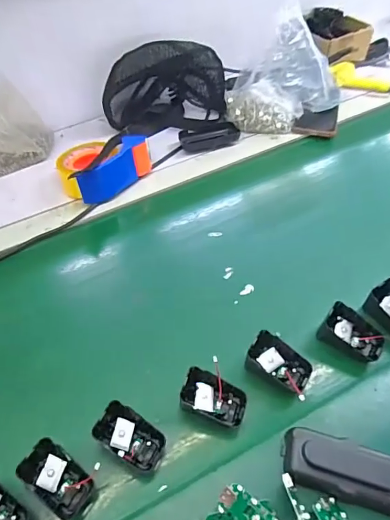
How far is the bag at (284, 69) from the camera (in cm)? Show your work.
Edge pixels: (286, 4), (286, 133)
True span ≈ 22.9 cm
Span in pixels = 133 − 4 = 129 px
Focal length ≈ 410 px
Distance from the camera = focal length × true span / span in pixels = 410 × 22.9 / 129 = 72.8 cm
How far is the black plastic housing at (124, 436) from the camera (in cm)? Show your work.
Edge pixels: (102, 415), (160, 460)
True span ≈ 7.4 cm
Span in pixels = √((160 − 102)² + (460 − 415)²) = 73 px
Distance from the camera = focal length × true span / span in pixels = 410 × 7.4 / 73 = 41.6 cm
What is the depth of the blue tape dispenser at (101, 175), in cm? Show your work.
Edge pixels: (74, 198), (148, 145)
True span ≈ 15.5 cm
Span in pixels = √((148 − 74)² + (198 − 145)²) = 91 px
Distance from the camera = focal length × true span / span in pixels = 410 × 15.5 / 91 = 69.8 cm
